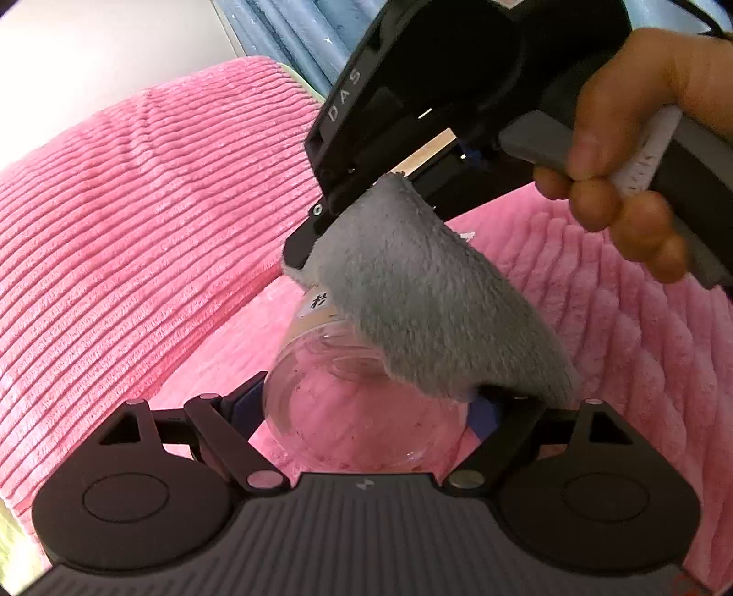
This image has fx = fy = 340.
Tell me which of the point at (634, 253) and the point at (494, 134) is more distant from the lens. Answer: point at (494, 134)
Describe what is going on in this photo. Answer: A dark gripper at the bottom of the view is around a clear, rounded container, while another black gripper-like device marked "DAS" holds a fuzzy grey cloth against it. Fingers grip the second device at the upper right. Pink ribbed fabric fills most of the background, with a blue curtain and a white surface behind it.
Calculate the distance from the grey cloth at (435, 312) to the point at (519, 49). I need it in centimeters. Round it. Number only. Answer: 9
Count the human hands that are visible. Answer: One hand
